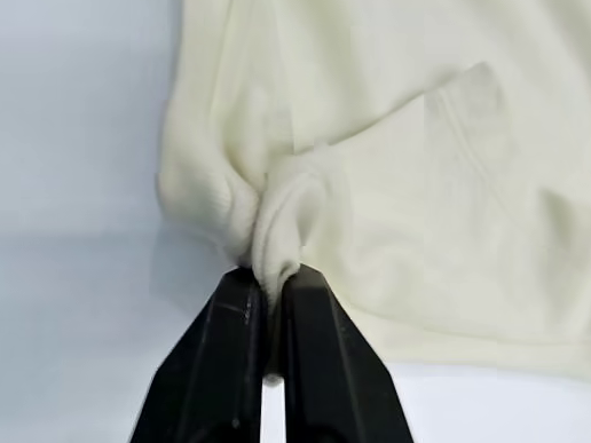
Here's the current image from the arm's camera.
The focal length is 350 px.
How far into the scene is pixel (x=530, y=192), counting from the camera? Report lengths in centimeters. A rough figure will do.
15
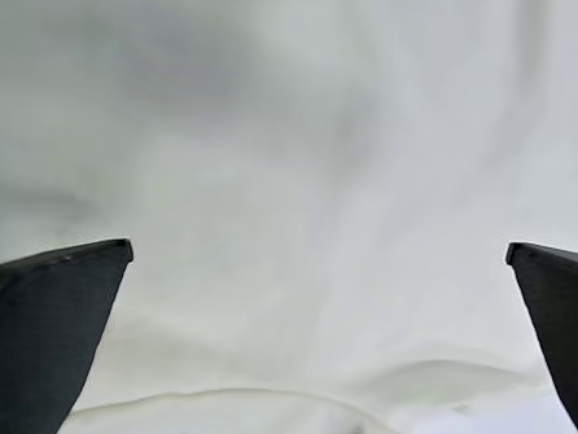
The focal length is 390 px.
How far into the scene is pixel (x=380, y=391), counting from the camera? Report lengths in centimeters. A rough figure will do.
18
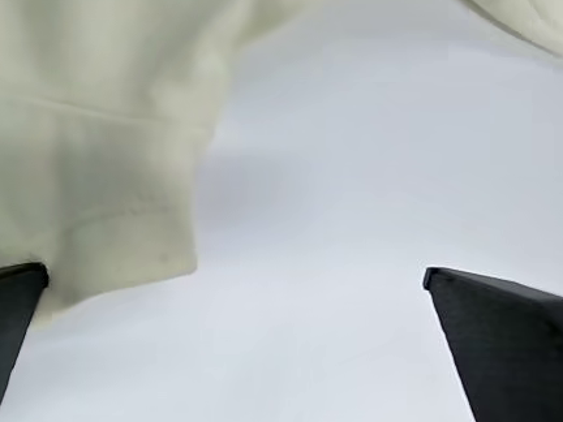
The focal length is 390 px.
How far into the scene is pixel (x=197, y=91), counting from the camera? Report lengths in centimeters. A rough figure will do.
10
